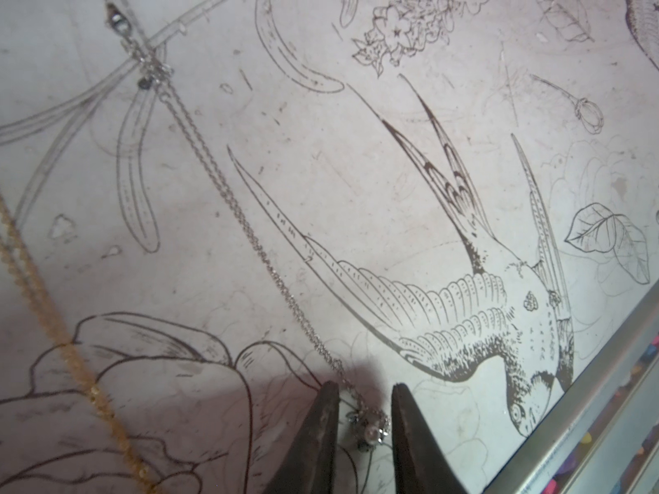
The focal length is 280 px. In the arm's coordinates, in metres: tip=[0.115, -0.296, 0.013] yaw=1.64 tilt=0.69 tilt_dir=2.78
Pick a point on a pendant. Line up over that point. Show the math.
Pendant: at (371, 429)
Where the gripper would land: (361, 391)
Error right in the image ≈ 0.004 m
Error up in the image ≈ -0.013 m
Image right, in the arm's axes = (cos(yaw), sin(yaw)) = (cos(1.64), sin(1.64)) = (-0.069, 0.998)
Image up, in the arm's axes = (-sin(yaw), cos(yaw)) = (-0.998, -0.069)
Move = error right * image right + error up * image up = 0.004 * (-0.069, 0.998) + (-0.013) * (-0.998, -0.069) = (0.013, 0.005) m
Goal = tip + move = (0.115, -0.296) + (0.013, 0.005) = (0.128, -0.291) m
Distance to move = sqrt(0.013^2 + 0.005^2) = 0.014 m
Lined up already (within 0.02 m)? 0.014 < 0.02, so yes
